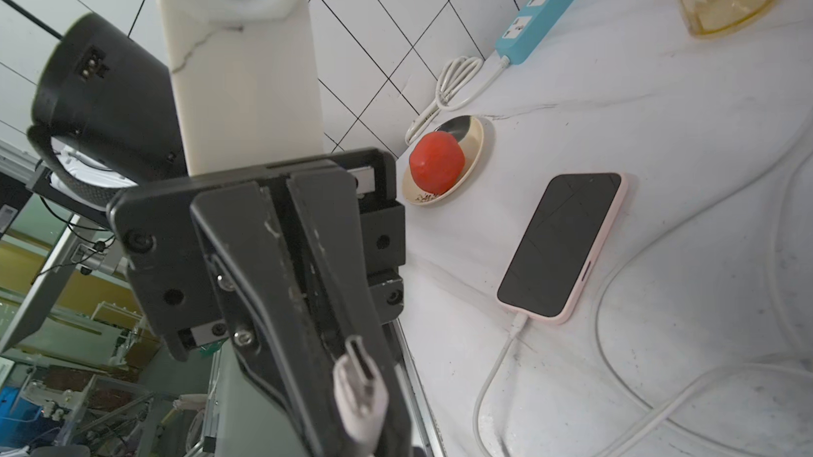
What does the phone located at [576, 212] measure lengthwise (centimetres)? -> 14.9 cm.
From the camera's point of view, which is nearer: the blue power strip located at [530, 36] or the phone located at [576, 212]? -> The phone.
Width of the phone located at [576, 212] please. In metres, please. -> 0.073 m.
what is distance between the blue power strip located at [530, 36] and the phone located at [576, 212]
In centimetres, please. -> 31.6 cm.
